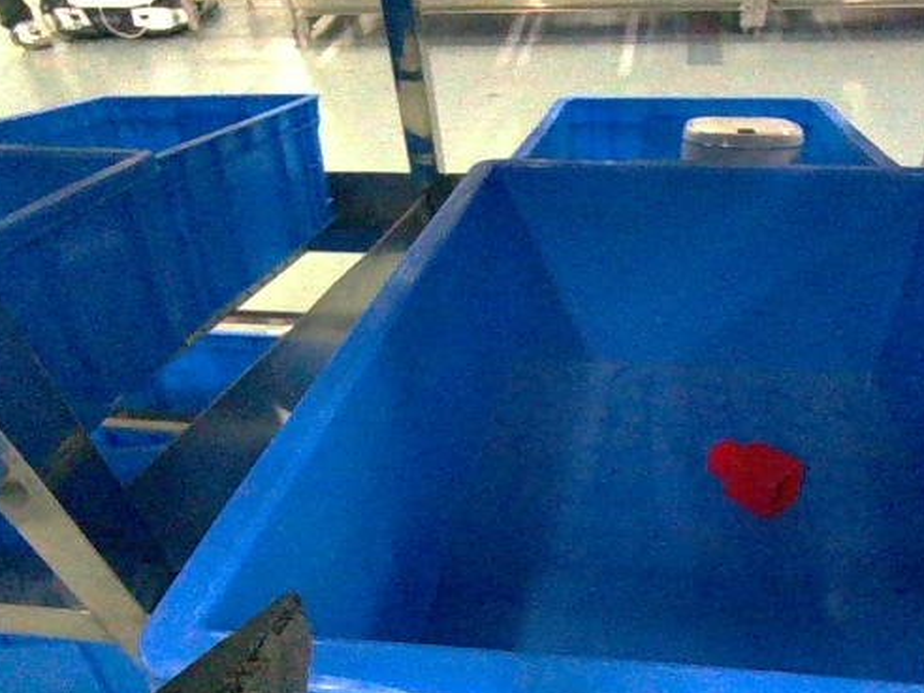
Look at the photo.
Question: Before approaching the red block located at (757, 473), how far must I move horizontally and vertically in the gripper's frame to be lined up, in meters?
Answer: Go 0.117 m right and 0.186 m down.

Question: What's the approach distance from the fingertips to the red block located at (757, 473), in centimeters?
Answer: 33.6 cm from the fingertips.

